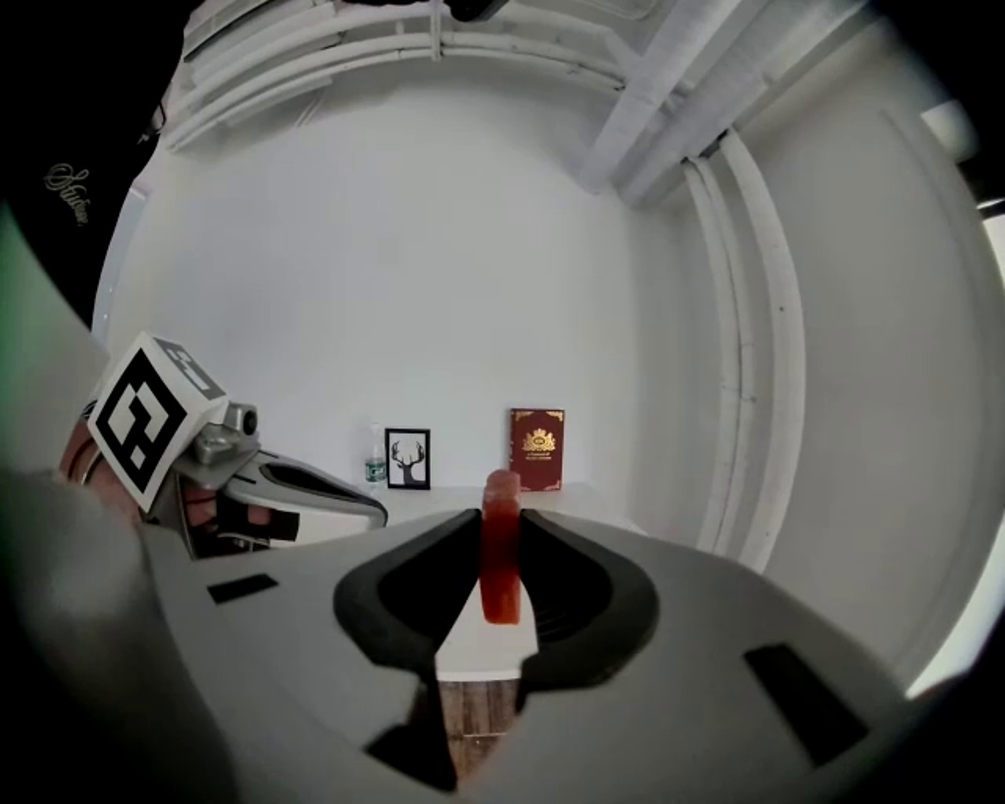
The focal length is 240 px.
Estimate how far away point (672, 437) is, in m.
0.846
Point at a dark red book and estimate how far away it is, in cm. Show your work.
Position in the image: (536, 431)
Opposite edges: (511, 449), (562, 449)
Apparent size = 562 - 511 = 51 px
Physical size ≈ 17.0 cm
Distance from the camera = focal length × physical size / apparent size = 240 × 17.0 / 51 = 80.0 cm
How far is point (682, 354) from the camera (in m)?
0.848
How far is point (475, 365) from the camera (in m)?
0.759
